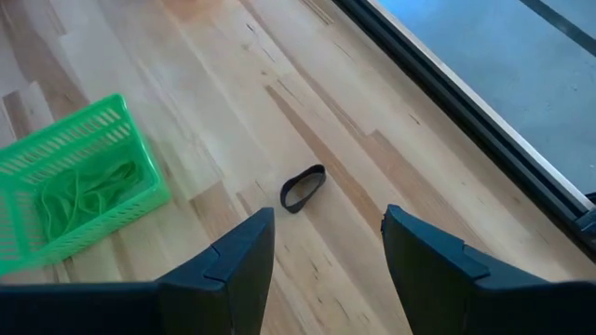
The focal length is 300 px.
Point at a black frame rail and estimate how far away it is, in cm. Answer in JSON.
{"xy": [562, 206], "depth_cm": 27.0}
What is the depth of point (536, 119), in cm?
123.5
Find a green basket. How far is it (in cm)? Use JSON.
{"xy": [94, 138], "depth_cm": 30.8}
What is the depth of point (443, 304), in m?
0.07
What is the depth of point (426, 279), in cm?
7.4
